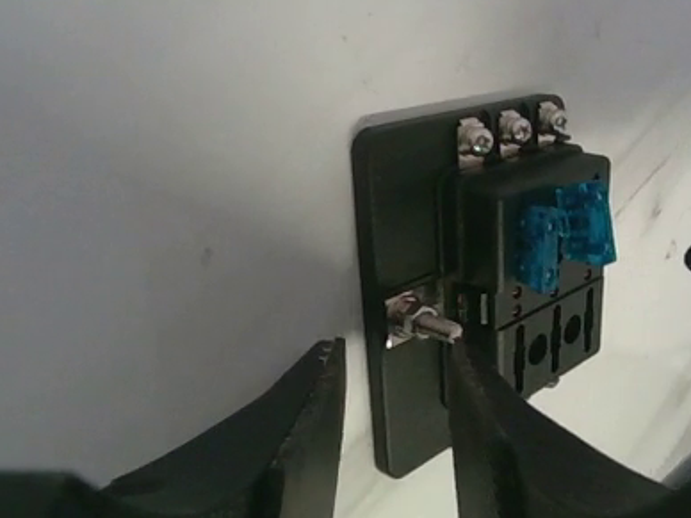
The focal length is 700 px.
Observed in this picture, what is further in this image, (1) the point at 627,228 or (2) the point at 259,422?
(1) the point at 627,228

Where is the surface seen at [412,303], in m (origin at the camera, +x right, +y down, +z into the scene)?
(0.015, 0.010, 0.157)

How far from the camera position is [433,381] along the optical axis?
0.171m

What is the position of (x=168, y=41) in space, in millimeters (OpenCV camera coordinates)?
(-29, -36, 117)

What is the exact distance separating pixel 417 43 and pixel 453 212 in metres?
0.038

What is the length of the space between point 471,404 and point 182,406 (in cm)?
5.5

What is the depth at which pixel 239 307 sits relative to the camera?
0.137m

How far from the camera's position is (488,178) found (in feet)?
0.491

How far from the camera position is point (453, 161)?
157 mm

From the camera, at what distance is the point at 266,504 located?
0.076 meters

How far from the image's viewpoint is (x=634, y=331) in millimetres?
249

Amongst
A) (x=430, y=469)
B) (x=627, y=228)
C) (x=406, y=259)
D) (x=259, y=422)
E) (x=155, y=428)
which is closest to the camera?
(x=259, y=422)

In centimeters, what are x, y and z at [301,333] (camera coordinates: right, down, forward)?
(-0.9, 1.6, 14.8)

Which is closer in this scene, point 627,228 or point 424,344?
point 424,344

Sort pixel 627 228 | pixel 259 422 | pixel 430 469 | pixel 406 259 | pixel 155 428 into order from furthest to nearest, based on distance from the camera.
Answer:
pixel 627 228 → pixel 430 469 → pixel 406 259 → pixel 155 428 → pixel 259 422

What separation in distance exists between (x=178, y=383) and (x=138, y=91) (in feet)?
0.174

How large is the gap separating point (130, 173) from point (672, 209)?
0.202m

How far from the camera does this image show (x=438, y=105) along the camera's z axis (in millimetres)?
160

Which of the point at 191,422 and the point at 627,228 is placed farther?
the point at 627,228

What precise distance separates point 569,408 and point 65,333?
6.65 inches

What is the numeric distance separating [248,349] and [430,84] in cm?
7.1

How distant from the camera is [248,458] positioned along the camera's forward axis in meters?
0.083

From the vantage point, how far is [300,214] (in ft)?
0.463
